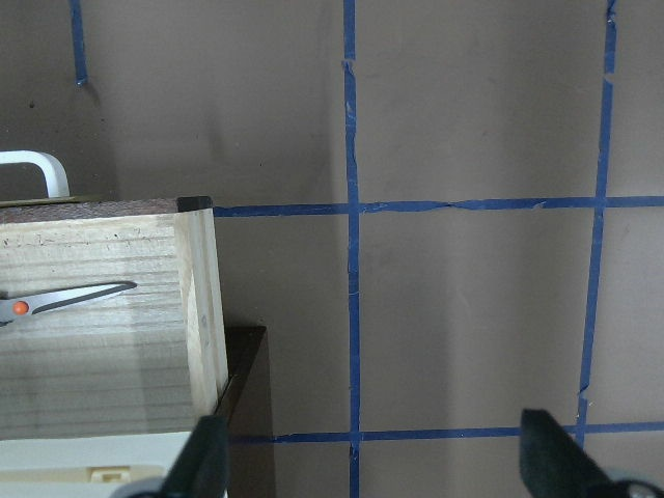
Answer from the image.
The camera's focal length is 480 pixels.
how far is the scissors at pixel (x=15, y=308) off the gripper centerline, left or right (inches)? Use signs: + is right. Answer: -9.6
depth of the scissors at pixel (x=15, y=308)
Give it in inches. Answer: 13.7
